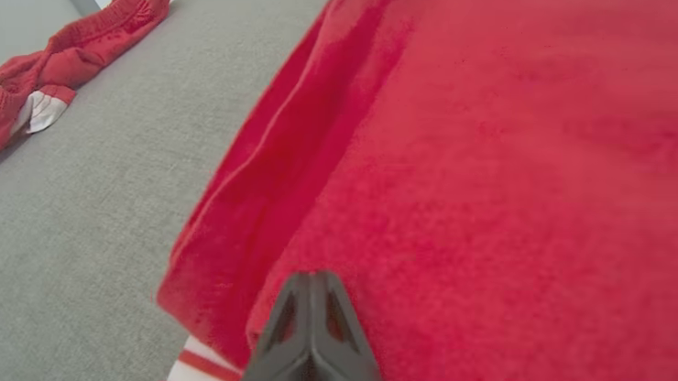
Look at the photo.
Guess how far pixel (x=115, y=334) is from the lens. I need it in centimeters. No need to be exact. 16 centimeters.
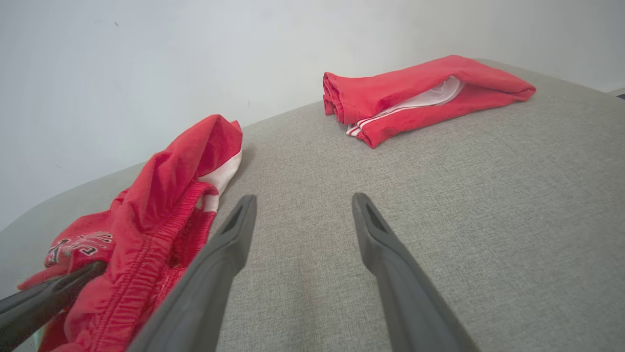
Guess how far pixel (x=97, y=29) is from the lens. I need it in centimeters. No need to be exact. 48 centimeters.
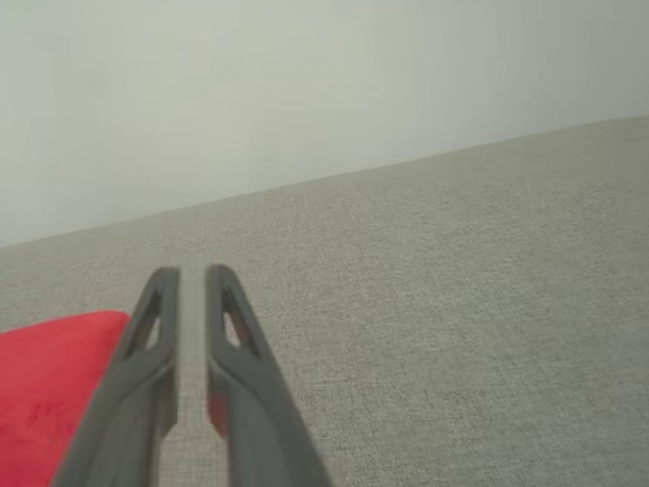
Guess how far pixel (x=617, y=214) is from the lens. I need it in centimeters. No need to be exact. 33 centimeters.
